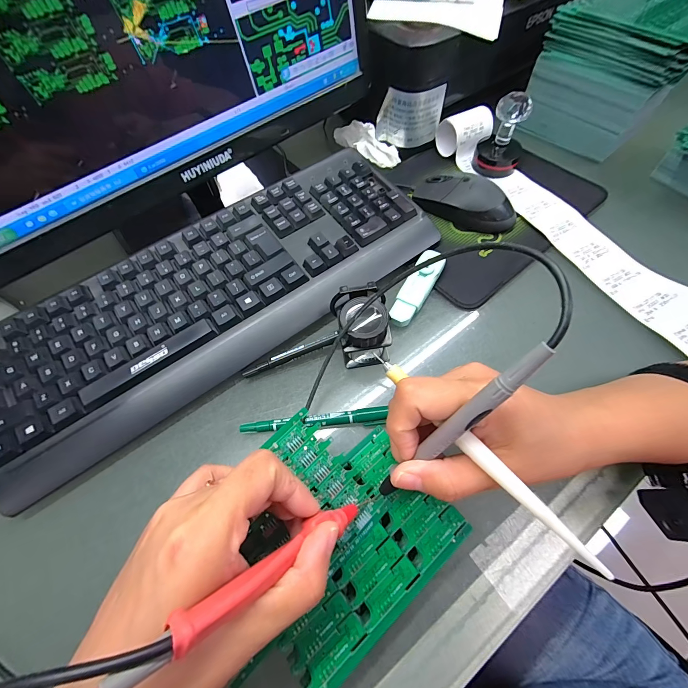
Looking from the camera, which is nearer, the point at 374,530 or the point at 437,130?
the point at 374,530

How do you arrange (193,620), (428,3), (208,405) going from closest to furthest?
(193,620), (208,405), (428,3)

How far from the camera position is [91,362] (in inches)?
10.31

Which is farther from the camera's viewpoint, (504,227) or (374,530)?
(504,227)

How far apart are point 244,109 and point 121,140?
1.011ft

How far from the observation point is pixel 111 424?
25.3 cm

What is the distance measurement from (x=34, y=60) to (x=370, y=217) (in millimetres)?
268

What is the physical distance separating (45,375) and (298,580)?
26.2cm

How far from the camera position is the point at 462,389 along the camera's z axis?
0.521 ft

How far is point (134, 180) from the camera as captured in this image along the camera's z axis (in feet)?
0.94

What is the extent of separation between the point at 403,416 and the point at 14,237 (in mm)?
340

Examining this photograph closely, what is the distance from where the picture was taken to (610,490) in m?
0.23

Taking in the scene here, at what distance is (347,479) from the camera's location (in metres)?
0.21

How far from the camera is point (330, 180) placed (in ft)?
1.14

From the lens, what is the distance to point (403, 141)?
0.40 m

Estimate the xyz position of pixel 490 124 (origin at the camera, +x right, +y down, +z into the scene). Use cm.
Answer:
(18.1, -27.2, 39.5)

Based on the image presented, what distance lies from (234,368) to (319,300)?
9.8 centimetres

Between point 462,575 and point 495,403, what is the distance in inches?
5.92

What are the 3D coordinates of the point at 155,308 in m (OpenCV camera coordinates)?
(-0.167, -0.031, 0.281)

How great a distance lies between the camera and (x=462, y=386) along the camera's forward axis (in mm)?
161

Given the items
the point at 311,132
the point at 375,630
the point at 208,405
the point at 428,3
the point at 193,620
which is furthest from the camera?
the point at 311,132

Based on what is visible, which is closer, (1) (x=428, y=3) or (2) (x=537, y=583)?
(2) (x=537, y=583)

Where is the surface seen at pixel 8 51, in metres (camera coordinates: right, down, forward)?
(-0.218, -0.190, 0.207)
